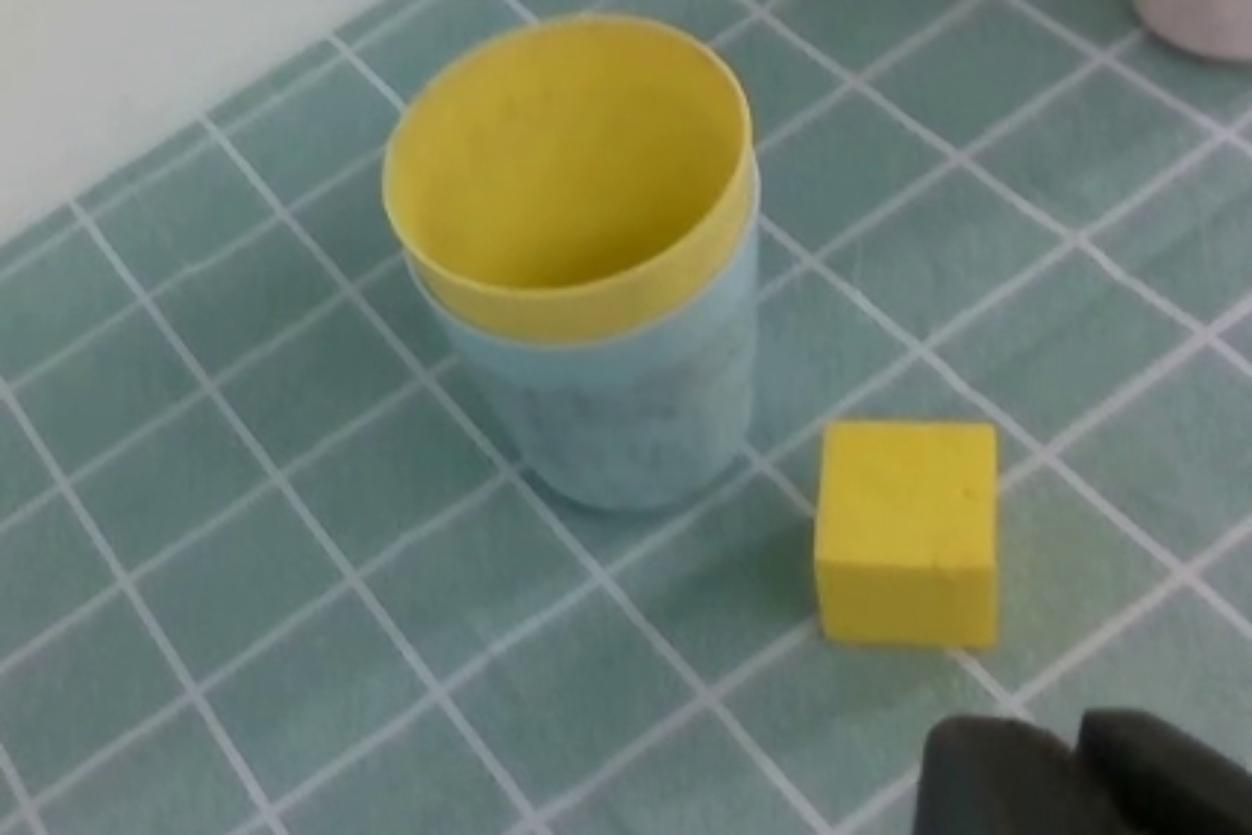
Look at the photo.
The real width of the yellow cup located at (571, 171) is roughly 0.08 m.
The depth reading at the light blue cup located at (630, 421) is 0.39 m.
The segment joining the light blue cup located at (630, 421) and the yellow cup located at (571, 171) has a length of 0.06 m.
